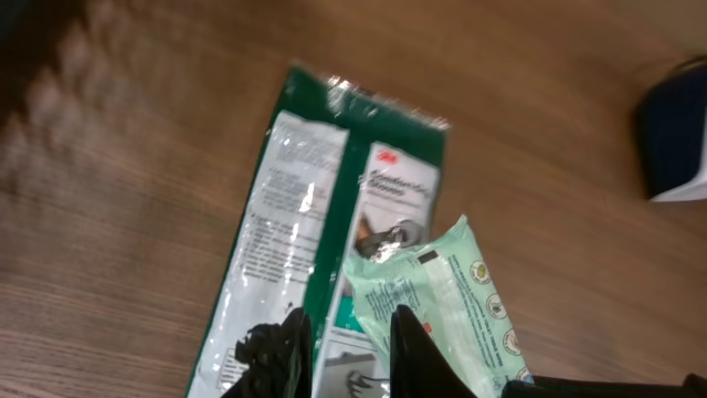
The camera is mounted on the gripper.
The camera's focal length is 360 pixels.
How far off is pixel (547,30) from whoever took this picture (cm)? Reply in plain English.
The camera sees pixel (547,30) at a depth of 36.0 cm.

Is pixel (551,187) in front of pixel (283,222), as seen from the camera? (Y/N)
N

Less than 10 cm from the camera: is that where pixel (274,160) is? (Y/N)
N

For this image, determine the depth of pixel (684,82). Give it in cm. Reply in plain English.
Measured from the camera, pixel (684,82) is 32.4 cm away.

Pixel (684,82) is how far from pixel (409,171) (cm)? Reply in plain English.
From pixel (409,171) to pixel (684,82) it is 28.0 cm.

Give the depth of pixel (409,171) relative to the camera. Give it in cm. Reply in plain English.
Pixel (409,171) is at a depth of 26.6 cm.

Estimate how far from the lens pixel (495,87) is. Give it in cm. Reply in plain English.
The distance from the camera to pixel (495,87) is 32.3 cm.

